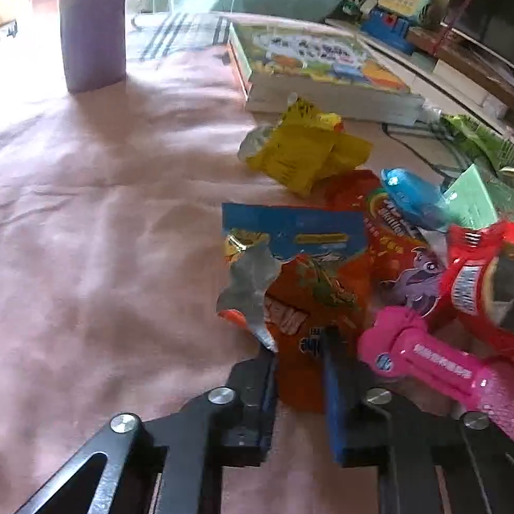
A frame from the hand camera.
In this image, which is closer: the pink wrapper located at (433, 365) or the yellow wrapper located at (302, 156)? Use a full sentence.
Looking at the pink wrapper located at (433, 365) and the yellow wrapper located at (302, 156), what sits nearer the lens is the pink wrapper.
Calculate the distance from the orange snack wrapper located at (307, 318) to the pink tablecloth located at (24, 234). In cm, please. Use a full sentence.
The vector from the orange snack wrapper located at (307, 318) to the pink tablecloth located at (24, 234) has a length of 14.9 cm.
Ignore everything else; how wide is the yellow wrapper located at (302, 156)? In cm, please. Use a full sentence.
The width of the yellow wrapper located at (302, 156) is 3.8 cm.
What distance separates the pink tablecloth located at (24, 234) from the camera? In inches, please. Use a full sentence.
The pink tablecloth located at (24, 234) lies at roughly 4.8 in from the camera.
